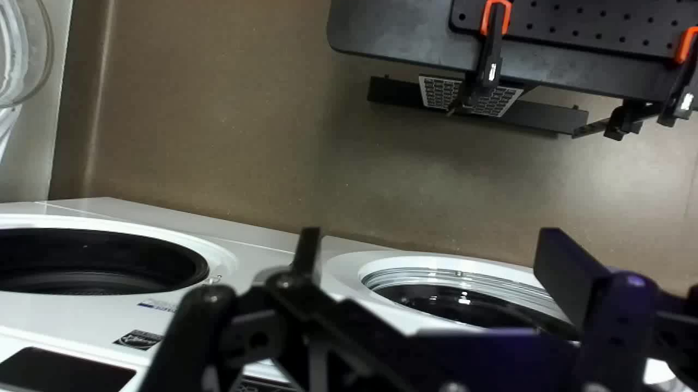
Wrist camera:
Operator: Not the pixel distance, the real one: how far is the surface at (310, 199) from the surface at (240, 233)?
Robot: 236 mm
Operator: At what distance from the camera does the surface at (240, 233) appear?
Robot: 1040 mm
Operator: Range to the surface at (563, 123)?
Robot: 1066 mm
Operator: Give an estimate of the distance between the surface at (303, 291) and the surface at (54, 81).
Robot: 1306 mm
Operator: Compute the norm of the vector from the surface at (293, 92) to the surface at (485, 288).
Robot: 764 mm
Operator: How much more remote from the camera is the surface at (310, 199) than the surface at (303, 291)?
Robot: 1074 mm
